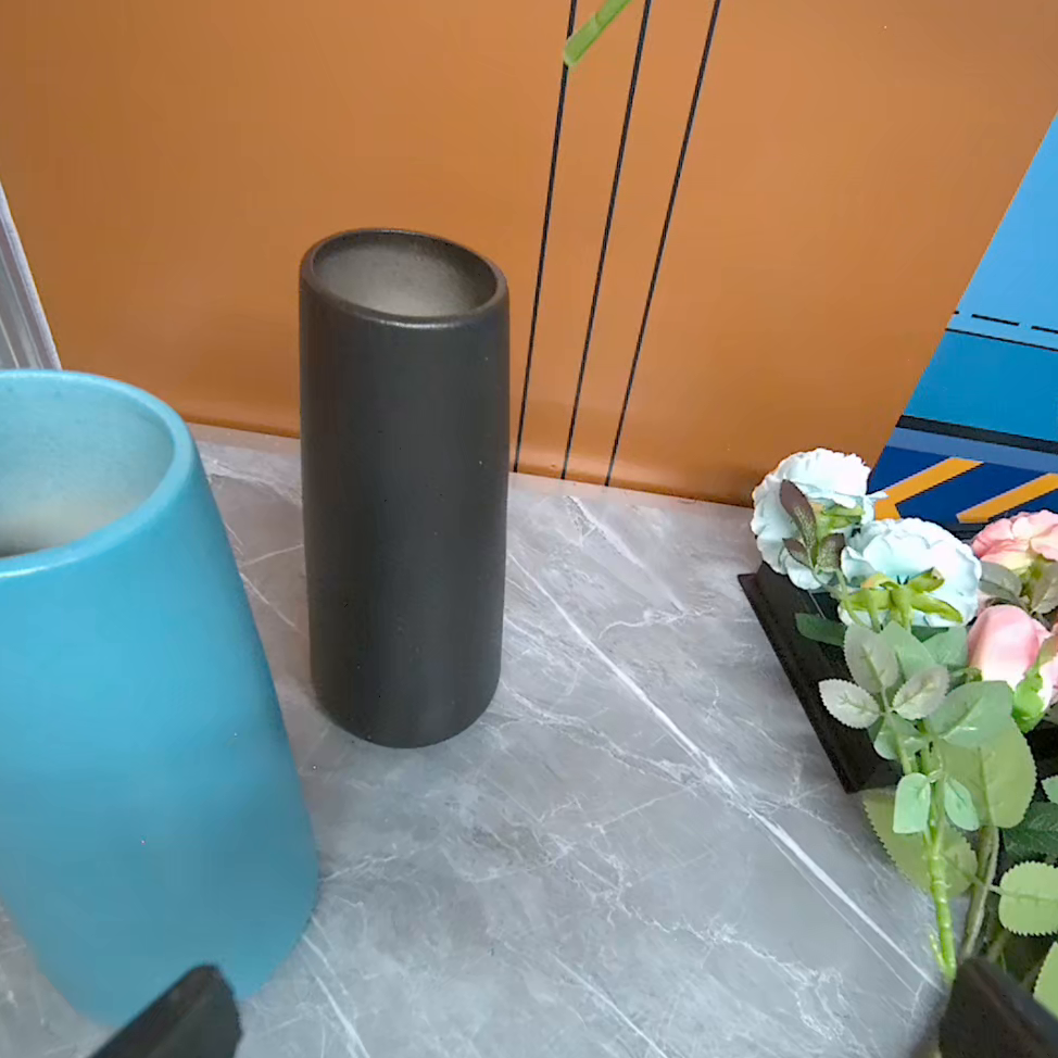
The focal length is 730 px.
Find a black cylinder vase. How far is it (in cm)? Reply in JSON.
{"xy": [402, 488], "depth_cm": 26.6}
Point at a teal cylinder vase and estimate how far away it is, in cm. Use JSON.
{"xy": [60, 683], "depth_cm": 15.4}
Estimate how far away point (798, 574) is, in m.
0.422
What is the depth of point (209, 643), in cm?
18.4
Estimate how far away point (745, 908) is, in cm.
34.8
